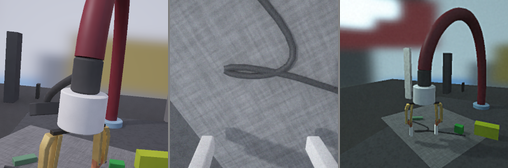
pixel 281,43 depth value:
129mm.
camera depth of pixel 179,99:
143mm.
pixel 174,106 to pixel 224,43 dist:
79mm.
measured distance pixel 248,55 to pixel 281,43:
29mm.
